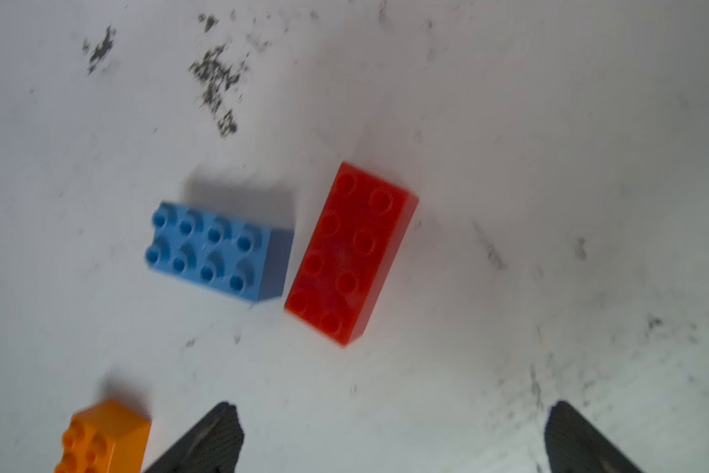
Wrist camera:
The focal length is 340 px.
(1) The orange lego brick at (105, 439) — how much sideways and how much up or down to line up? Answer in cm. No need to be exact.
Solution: The move is 14 centimetres left and 8 centimetres down.
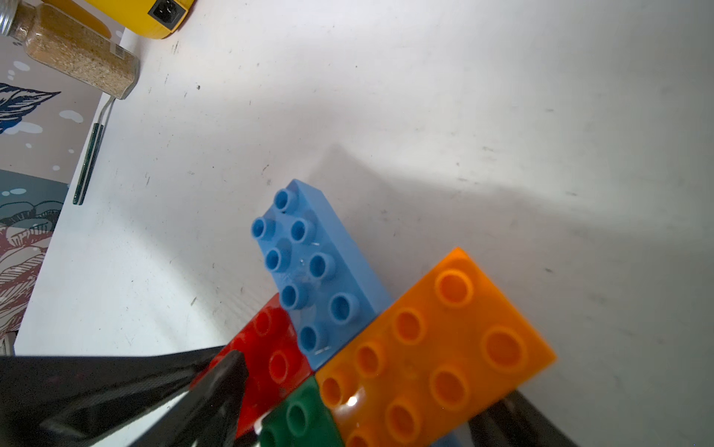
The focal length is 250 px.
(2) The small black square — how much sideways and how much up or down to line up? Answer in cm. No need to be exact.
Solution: The move is 22 centimetres left and 15 centimetres up.
